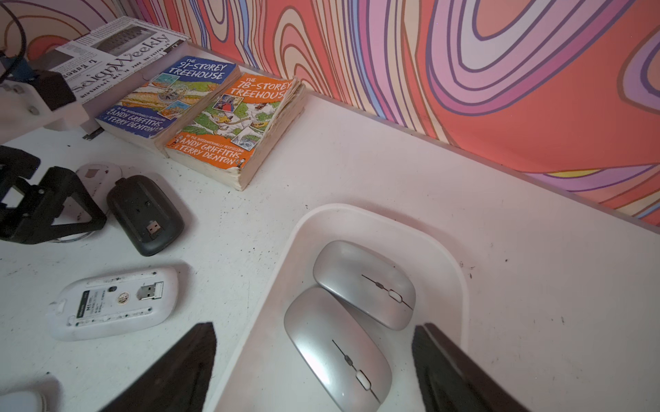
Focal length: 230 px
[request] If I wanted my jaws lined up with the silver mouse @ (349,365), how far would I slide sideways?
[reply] 2.5 cm to the right
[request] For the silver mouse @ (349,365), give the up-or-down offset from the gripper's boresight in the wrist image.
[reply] 11.3 cm down
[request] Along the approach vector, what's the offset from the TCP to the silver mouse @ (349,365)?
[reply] 5.6 cm
